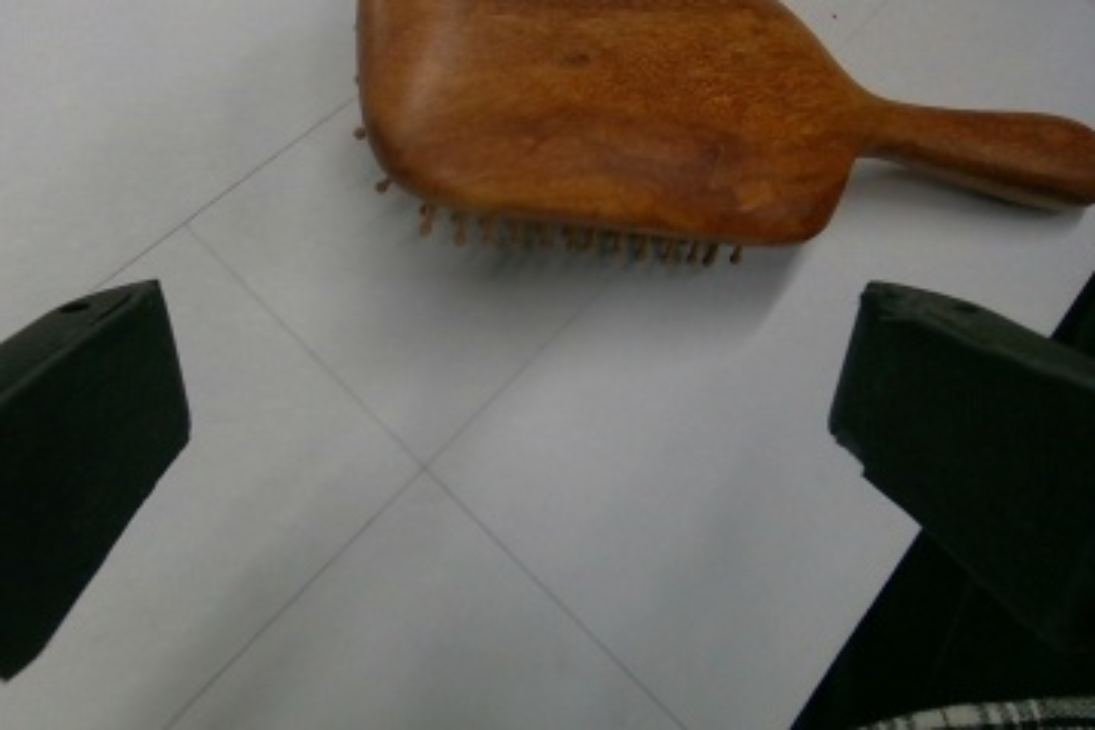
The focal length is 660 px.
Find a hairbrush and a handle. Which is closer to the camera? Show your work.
Hairbrush: pixel (634, 129), depth ≈ 15.0 cm
Handle: pixel (1029, 159), depth ≈ 19.3 cm
Compare the depths: 15.0 < 19.3
Answer: hairbrush
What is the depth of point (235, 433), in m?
0.164
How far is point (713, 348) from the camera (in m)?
0.188
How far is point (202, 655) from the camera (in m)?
0.149
